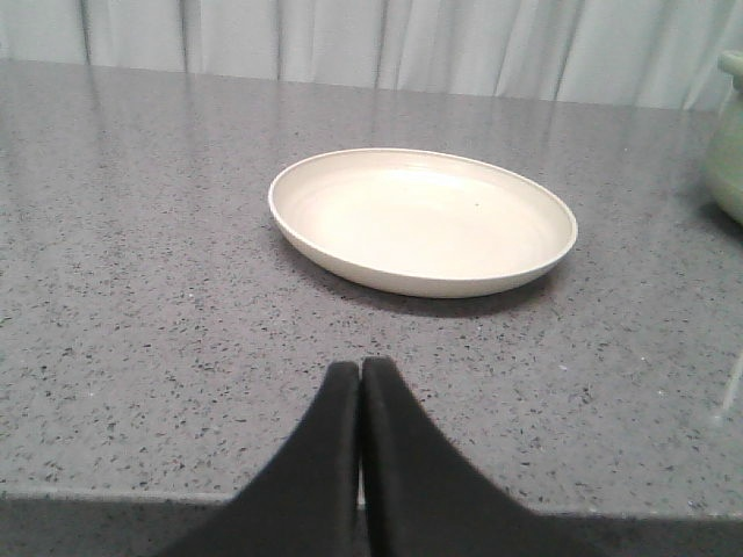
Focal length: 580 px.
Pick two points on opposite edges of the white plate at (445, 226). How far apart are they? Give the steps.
Physical span: about 18.3 cm
Edge pixels: (269, 204), (573, 242)
Apparent span = sqrt((573 - 269)^2 + (242 - 204)^2) = 306 px
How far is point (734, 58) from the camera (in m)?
0.375
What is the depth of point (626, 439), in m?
0.242
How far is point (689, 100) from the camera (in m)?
0.791
